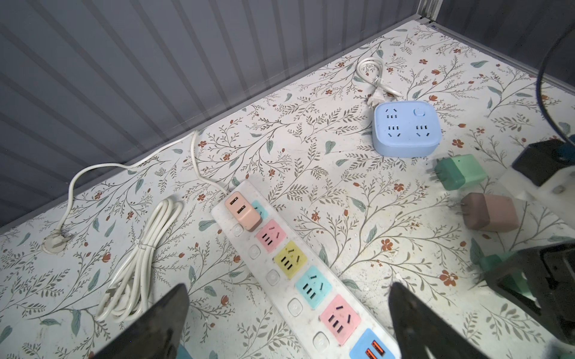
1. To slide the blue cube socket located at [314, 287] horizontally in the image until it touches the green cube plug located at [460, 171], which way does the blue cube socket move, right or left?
right
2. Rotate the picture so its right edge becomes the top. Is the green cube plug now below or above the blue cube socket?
above
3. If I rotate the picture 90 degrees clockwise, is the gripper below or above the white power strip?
above
